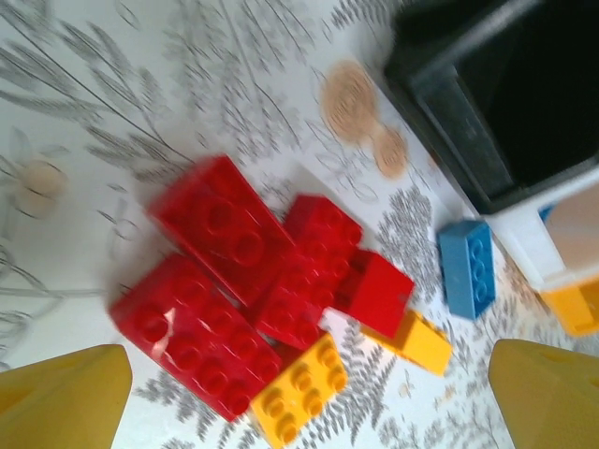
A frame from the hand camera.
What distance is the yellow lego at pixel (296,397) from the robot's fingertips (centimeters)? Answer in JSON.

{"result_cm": 8.0}

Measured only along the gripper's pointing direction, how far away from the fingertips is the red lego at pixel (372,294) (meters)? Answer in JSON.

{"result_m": 0.068}

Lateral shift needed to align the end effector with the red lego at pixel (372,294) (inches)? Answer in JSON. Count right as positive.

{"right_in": 1.2}

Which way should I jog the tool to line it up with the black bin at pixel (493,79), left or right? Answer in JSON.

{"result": "right"}

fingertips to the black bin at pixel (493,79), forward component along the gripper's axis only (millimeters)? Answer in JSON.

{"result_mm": 217}

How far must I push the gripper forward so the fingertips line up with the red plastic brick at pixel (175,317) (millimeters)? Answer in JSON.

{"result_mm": 28}

